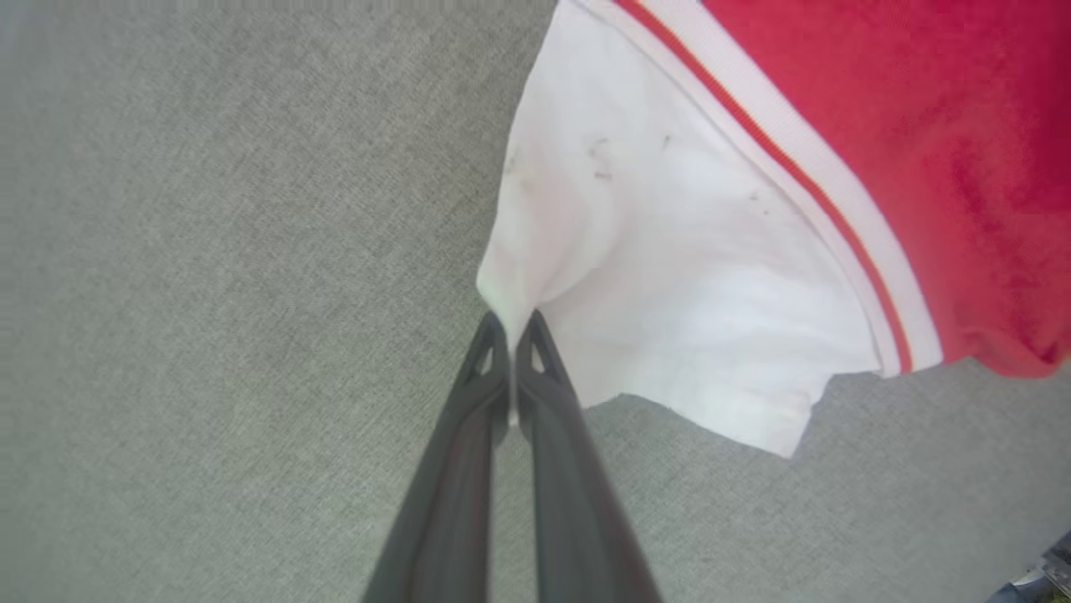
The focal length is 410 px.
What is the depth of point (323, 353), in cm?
14.7
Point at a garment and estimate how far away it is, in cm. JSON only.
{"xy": [708, 252], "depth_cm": 13.1}
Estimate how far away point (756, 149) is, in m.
0.126
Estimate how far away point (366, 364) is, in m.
0.146
